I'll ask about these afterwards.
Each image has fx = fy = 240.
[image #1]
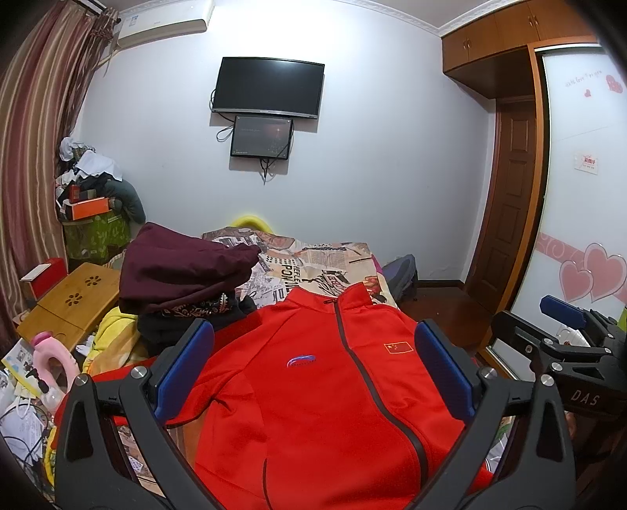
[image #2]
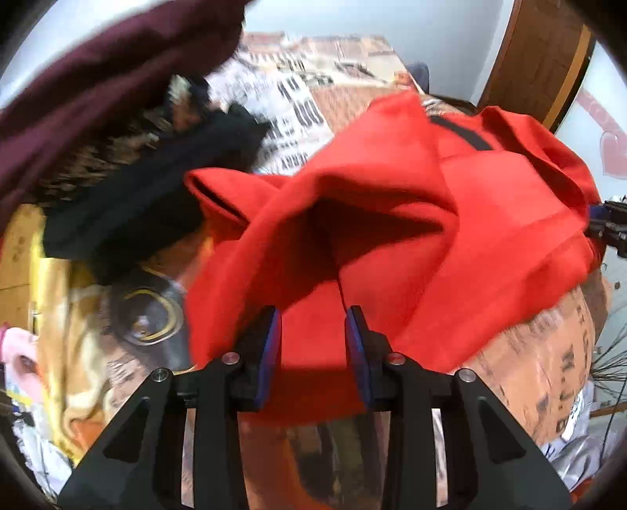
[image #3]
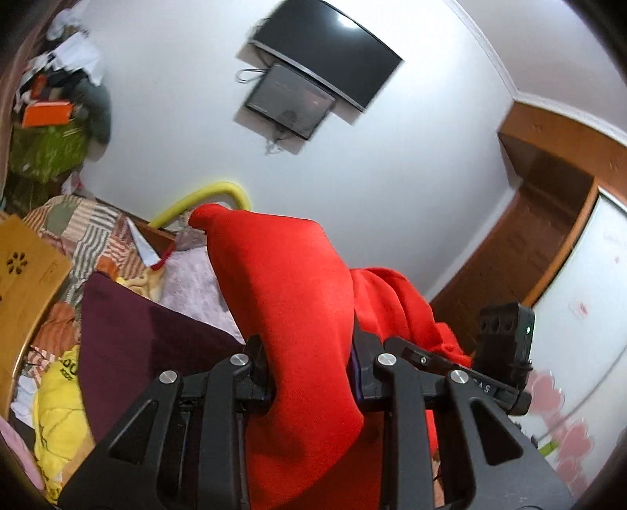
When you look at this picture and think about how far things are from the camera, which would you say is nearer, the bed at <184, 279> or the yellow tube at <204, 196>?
the bed
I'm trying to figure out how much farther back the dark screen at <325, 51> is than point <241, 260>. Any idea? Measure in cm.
77.3 centimetres
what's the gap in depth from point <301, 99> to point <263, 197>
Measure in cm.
34.7 centimetres
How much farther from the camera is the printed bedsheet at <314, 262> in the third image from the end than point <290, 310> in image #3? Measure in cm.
86.9 centimetres
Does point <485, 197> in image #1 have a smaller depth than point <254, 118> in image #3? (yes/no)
no
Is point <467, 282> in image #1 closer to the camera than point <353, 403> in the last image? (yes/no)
no
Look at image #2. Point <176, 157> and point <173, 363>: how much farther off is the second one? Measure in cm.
2.8 centimetres
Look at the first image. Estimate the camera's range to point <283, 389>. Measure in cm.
35.4 centimetres
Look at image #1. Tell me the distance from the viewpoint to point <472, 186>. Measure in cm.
186.2 centimetres
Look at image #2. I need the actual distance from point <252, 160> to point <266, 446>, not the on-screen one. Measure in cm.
27.4 centimetres
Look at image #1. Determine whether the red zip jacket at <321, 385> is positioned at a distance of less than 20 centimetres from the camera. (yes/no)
no
